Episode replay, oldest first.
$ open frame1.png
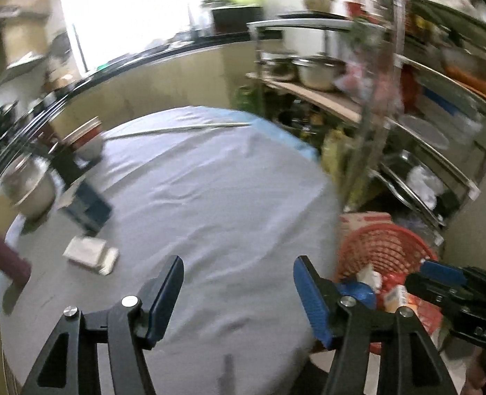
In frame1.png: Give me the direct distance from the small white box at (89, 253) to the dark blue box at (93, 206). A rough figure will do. 9 cm.
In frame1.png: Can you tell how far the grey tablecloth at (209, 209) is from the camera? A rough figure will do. 33 cm.
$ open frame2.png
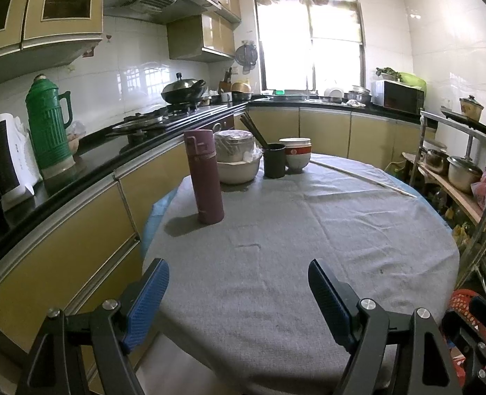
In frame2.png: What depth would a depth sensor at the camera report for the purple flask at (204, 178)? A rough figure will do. 46 cm.
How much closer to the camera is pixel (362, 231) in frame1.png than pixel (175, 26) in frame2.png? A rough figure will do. 92 cm.
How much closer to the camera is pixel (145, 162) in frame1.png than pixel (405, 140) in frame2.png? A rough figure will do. 91 cm.
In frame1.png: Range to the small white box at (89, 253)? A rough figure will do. 27 cm.
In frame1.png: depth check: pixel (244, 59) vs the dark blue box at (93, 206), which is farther Pixel (244, 59).
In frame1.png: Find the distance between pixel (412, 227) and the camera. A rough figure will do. 59 cm.
